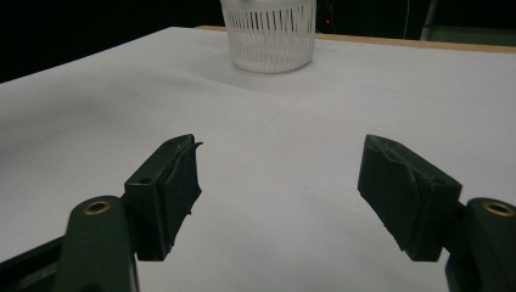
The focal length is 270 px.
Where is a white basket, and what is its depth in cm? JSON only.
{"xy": [269, 24], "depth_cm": 31.7}
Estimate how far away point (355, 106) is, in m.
0.271
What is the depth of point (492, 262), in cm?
5.1
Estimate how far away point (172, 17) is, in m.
1.087
